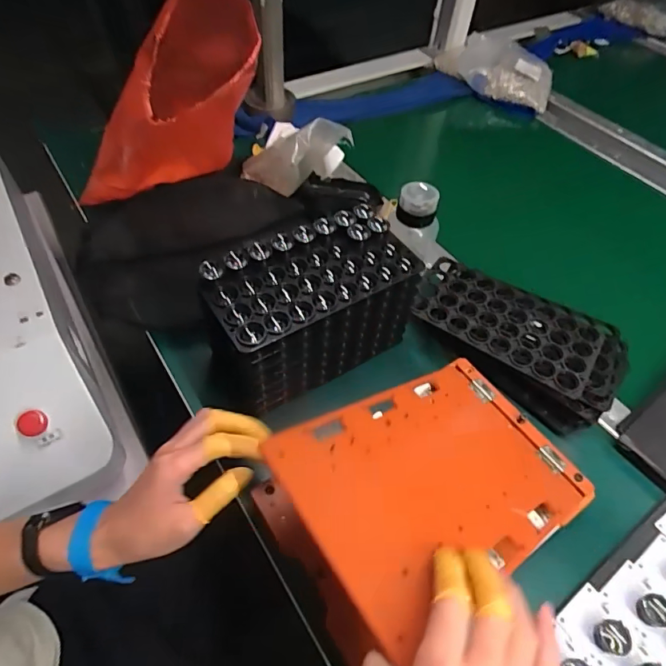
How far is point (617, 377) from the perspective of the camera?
469mm

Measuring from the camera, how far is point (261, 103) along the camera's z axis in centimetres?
78.0

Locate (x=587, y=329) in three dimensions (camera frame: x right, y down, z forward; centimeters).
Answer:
(27.1, -0.4, 48.7)

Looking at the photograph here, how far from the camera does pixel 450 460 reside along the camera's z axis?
14.61 inches

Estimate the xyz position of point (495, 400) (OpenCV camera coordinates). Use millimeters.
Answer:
(157, 66, 443)

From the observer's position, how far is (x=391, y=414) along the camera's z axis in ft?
1.258

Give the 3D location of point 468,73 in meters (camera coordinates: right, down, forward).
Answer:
(0.251, -0.482, 0.850)

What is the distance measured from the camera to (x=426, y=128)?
0.903m

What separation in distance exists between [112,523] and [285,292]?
23.0 centimetres

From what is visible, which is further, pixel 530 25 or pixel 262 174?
pixel 530 25

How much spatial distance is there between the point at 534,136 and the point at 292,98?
45.4 centimetres

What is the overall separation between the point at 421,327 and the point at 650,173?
564 mm

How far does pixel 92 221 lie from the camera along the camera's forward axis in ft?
2.029

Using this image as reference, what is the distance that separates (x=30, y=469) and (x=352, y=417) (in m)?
0.402

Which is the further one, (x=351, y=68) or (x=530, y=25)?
(x=530, y=25)

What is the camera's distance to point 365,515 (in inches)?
12.12

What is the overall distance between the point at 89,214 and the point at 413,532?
0.581 metres

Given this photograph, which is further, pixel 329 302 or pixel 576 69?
pixel 576 69

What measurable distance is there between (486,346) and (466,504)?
17.9cm

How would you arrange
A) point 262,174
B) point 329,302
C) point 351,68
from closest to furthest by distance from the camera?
point 329,302 < point 262,174 < point 351,68

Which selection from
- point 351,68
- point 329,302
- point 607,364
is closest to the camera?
point 329,302

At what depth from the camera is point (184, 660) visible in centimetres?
50.0

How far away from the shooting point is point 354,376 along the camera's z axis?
1.771 feet
